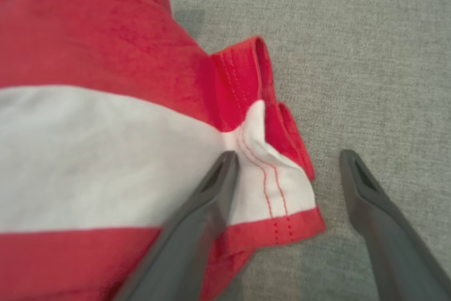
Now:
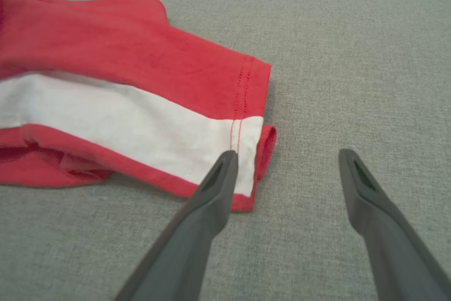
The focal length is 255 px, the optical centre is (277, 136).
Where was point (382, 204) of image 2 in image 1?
on the gripper
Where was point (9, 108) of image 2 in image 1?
out of view
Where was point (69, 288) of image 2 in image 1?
out of view
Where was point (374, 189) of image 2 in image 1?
on the gripper
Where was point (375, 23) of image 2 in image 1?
out of view
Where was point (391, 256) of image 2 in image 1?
on the gripper
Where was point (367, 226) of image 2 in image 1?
on the gripper
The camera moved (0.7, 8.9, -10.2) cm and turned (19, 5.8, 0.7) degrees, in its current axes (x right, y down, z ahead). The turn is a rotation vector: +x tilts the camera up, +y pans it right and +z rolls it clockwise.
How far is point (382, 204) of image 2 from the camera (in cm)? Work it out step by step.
Same point in image 1: it moves with the camera, so can't triangulate
Estimated depth ≈ 7.8 cm
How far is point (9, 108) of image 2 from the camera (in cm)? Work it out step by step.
Same point in image 1: out of view, so can't triangulate
Estimated depth ≈ 13.8 cm
